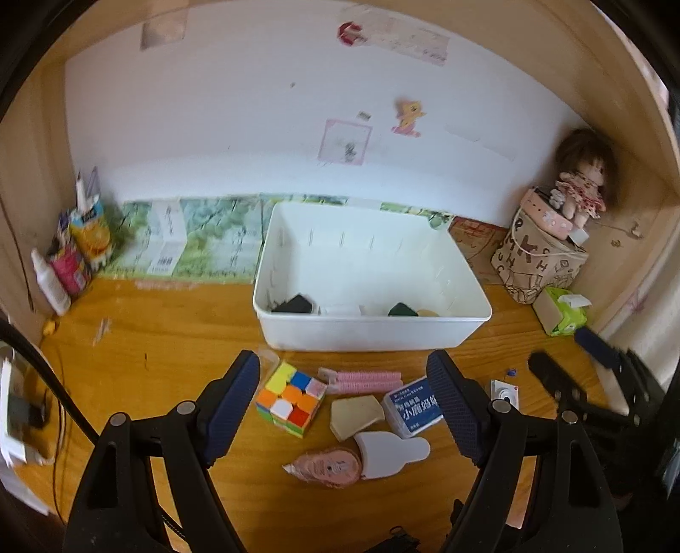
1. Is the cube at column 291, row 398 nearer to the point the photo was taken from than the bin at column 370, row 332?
Yes.
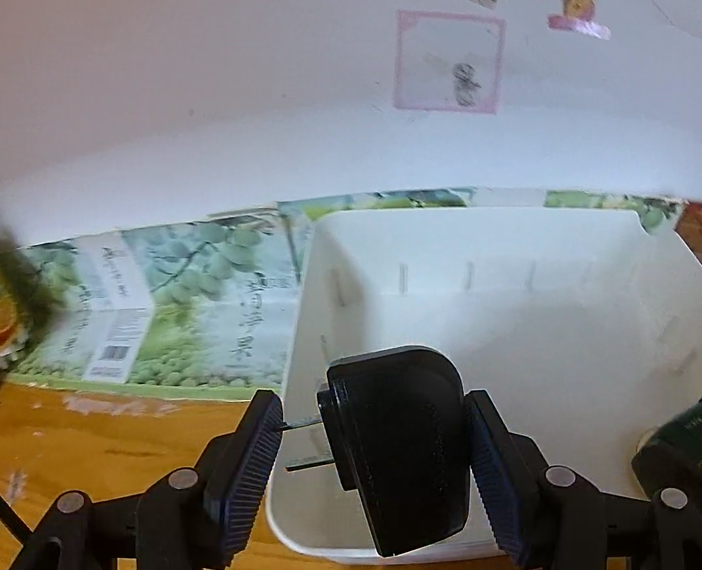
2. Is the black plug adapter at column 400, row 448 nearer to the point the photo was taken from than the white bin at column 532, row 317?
Yes.
